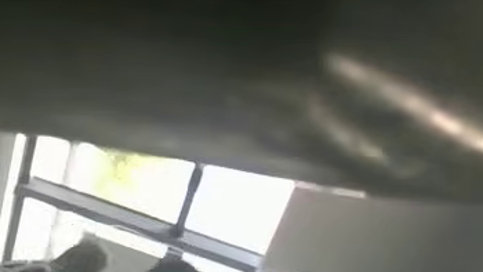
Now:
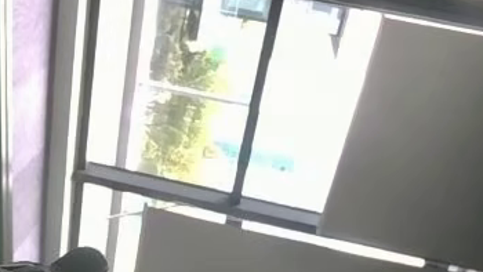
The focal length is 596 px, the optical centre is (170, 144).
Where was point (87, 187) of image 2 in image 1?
[28, 201]
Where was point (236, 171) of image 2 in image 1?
[182, 205]
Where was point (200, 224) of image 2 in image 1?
[140, 252]
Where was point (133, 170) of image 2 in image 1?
[79, 190]
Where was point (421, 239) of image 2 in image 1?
out of view
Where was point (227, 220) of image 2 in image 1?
[167, 250]
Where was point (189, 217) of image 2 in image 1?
[129, 243]
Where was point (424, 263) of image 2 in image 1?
out of view
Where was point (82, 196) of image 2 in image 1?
[21, 210]
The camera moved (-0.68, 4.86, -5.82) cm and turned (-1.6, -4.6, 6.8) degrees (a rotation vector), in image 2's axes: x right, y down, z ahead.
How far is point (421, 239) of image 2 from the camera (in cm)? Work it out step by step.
In image 1: out of view, so can't triangulate
Estimated depth: about 282.4 cm
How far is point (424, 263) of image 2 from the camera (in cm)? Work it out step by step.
In image 1: out of view, so can't triangulate
Estimated depth: about 285.4 cm
